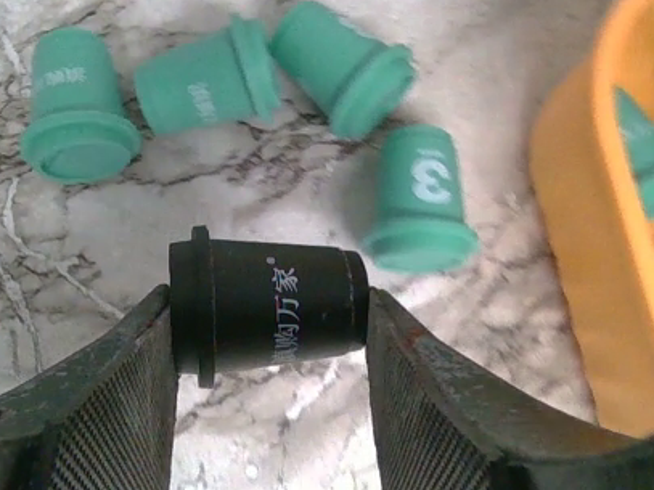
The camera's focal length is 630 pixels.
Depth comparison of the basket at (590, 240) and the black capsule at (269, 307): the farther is the basket.
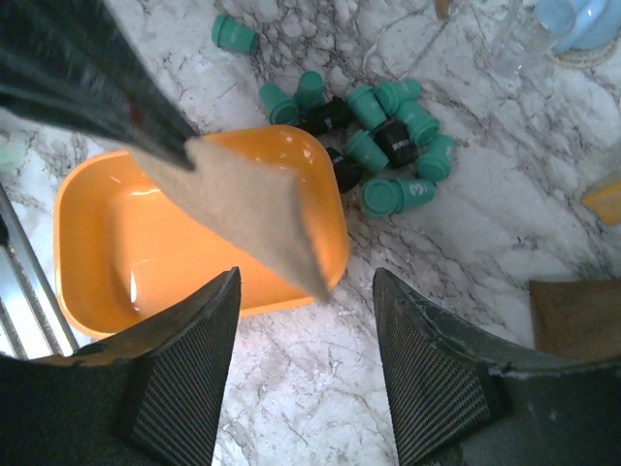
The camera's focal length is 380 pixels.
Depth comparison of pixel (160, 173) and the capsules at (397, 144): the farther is the capsules at (397, 144).
